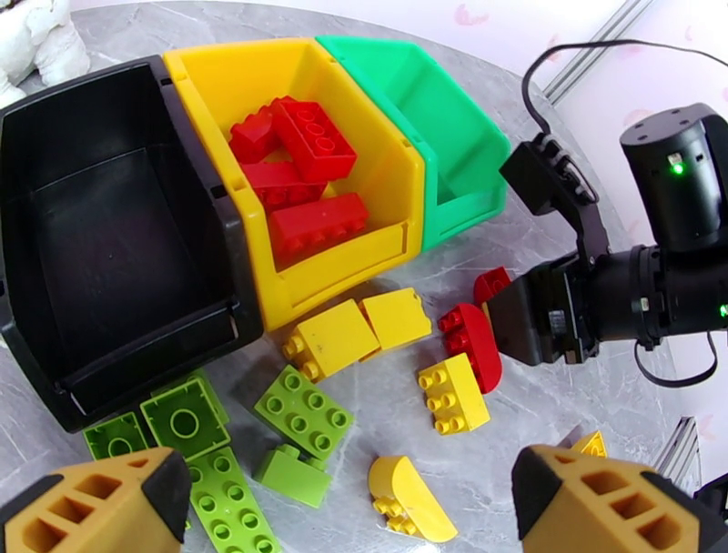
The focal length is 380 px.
> If someone slid the green bricks at x=305, y=411 over to the black bin at x=227, y=236, would it travel up or down in the frame? Format: JSON
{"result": "up"}
> Using the yellow bin at x=339, y=266 as the anchor, which vertical direction in the image is the green bricks at x=305, y=411? Answer up or down. Format: JSON
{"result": "down"}
> Pick the yellow bin at x=339, y=266 as your reference: is the black bin at x=227, y=236 to the left or to the right in the frame? Format: JSON
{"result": "left"}
> To back the gripper away from the green bricks at x=305, y=411 along the image's horizontal axis, should it move left or right? Format: JSON
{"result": "right"}
> Is 2.3 in of forward travel too little to carry the fingertips to the point where they line up with the yellow bin at x=339, y=266? Format: JSON
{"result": true}
